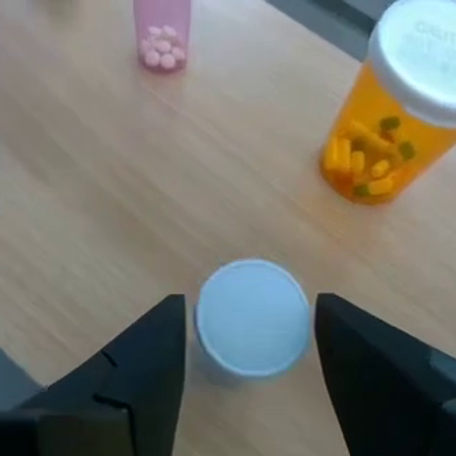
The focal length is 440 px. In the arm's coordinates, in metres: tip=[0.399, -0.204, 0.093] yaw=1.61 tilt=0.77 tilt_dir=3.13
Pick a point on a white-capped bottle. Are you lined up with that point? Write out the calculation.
White-capped bottle: at (251, 317)
Going straight down, the gripper lands at: (261, 319)
Gap right in the image ≈ -0.004 m
Gap up in the image ≈ -0.003 m
Image right, in the arm's axes = (cos(yaw), sin(yaw)) = (cos(1.61), sin(1.61)) = (-0.039, 0.999)
Image up, in the arm's axes = (-sin(yaw), cos(yaw)) = (-0.999, -0.039)
Move = gap right · image right + gap up · image up = -0.004 · (-0.039, 0.999) + (-0.003) · (-0.999, -0.039) = (0.003, -0.004) m
Target = tip + move = (0.399, -0.204) + (0.003, -0.004) = (0.402, -0.208) m
Length of the move = √(0.003² + (-0.004)²) = 0.005 m
Lined up (within 0.02 m)? 0.005 < 0.02, so yes
